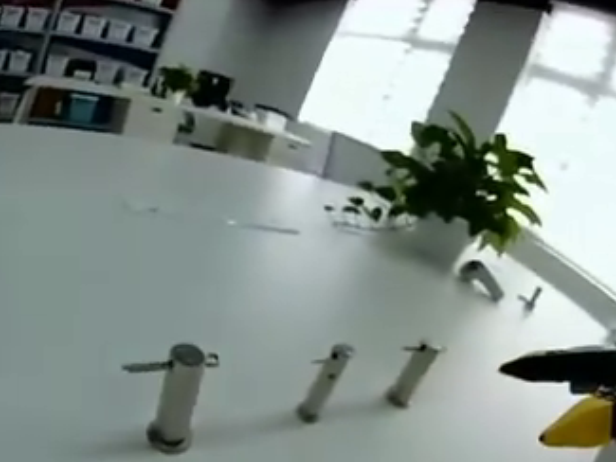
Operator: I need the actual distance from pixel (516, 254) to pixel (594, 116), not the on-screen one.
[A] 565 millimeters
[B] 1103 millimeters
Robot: [B] 1103 millimeters
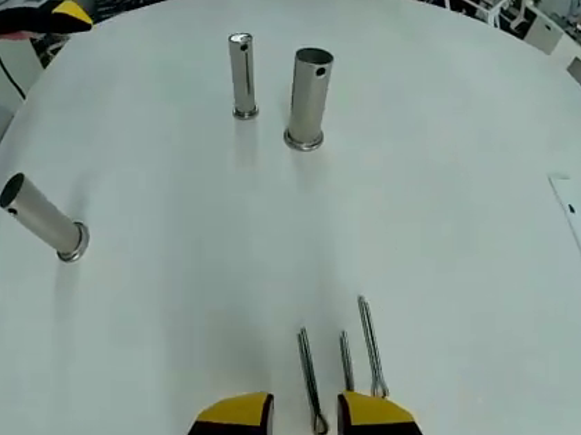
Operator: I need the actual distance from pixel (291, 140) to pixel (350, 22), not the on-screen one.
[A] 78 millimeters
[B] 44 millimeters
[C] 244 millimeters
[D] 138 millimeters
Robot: [C] 244 millimeters
